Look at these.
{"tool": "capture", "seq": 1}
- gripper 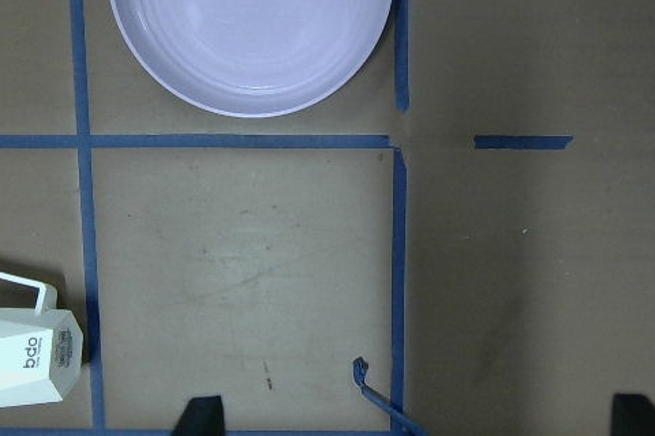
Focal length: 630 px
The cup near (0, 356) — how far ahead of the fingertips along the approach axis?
267 millimetres.
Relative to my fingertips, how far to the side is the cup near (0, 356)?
Left by 270 millimetres.
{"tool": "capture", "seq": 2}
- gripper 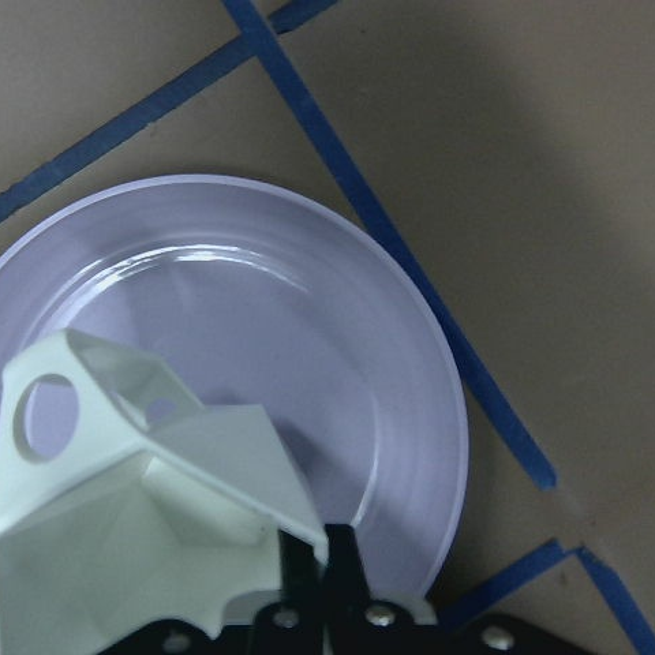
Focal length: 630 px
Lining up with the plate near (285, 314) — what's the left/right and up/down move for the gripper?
Left by 8 millimetres and up by 54 millimetres.
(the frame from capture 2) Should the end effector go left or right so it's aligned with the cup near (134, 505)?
Left.
